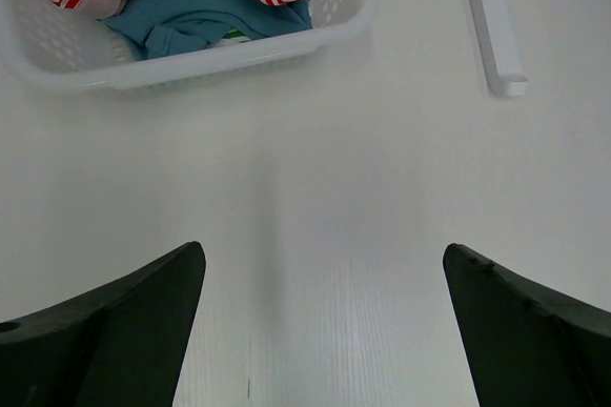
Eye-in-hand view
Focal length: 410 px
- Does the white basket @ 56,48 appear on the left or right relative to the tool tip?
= left
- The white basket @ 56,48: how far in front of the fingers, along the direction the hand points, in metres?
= 0.198
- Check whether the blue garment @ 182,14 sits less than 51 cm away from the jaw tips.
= Yes
